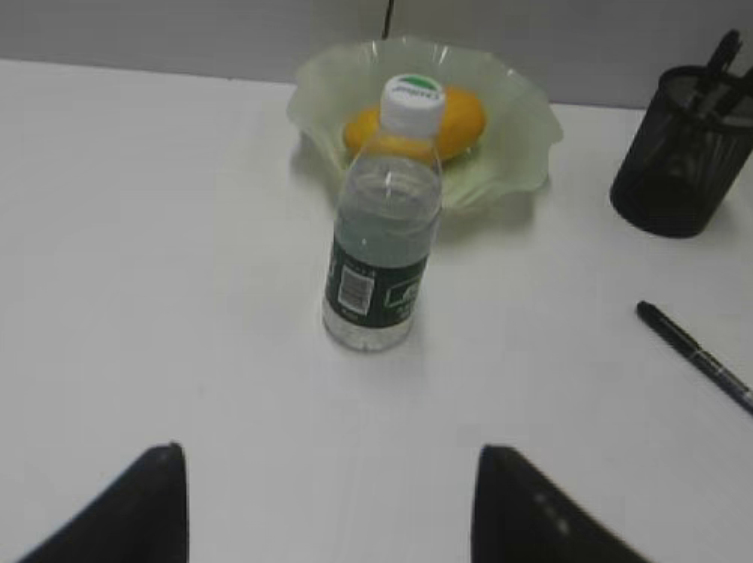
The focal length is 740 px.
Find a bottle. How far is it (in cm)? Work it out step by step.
Location: (388, 213)
Edges: (339, 205), (437, 219)
Span in pixels = sqrt((437 - 339)^2 + (219 - 205)^2) = 99 px
Real span ≈ 5.3 cm
Distance from the camera = focal length * real span / span in pixels = 740 * 5.3 / 99 = 39.6 cm
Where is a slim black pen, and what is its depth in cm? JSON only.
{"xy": [675, 335], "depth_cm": 48.3}
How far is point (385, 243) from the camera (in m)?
0.39
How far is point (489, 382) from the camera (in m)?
0.45
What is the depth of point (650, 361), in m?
0.48
